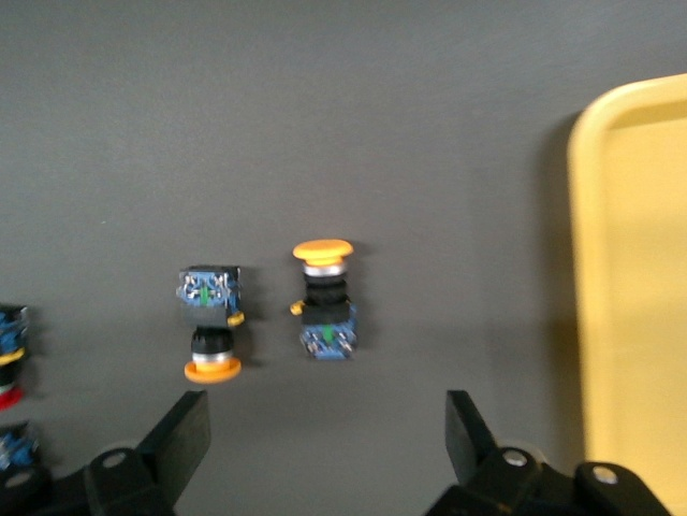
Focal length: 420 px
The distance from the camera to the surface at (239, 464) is 33.5cm.
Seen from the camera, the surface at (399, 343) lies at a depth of 30.7cm.
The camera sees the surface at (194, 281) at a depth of 28.4cm.
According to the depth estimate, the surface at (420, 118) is 27.7cm from the camera.
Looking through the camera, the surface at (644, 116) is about 25.3cm away.
